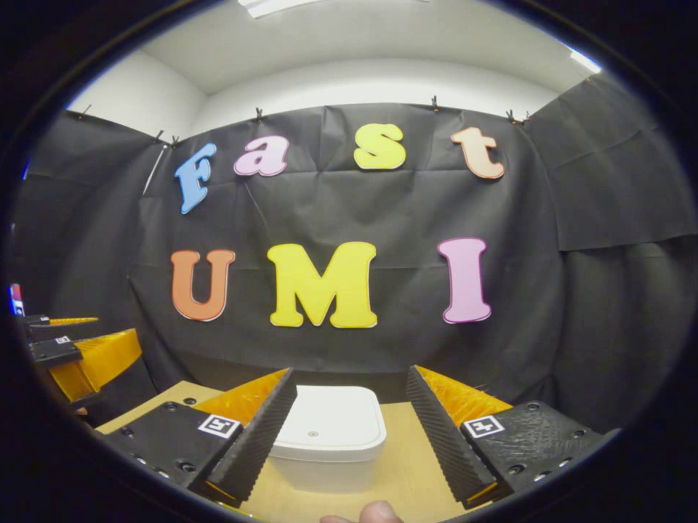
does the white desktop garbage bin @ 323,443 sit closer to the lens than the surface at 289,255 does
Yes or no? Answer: yes
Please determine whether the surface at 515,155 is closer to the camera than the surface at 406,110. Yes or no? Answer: yes
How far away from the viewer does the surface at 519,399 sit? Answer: 23.2 inches
